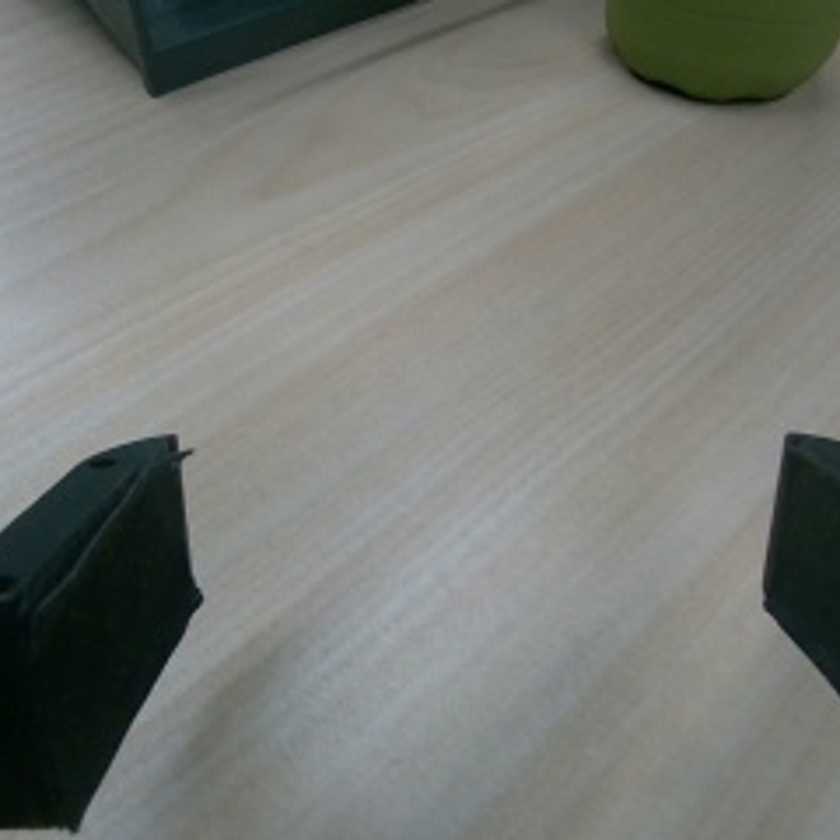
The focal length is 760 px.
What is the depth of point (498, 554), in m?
0.133
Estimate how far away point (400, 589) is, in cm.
12.8
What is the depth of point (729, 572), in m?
0.133
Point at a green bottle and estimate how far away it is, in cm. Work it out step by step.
Pixel: (733, 50)
Opposite edges: (617, 50), (831, 50)
Apparent size = 831 - 617 = 214 px
Physical size ≈ 5.9 cm
Depth = focal length · physical size / apparent size = 760 · 5.9 / 214 = 21.0 cm
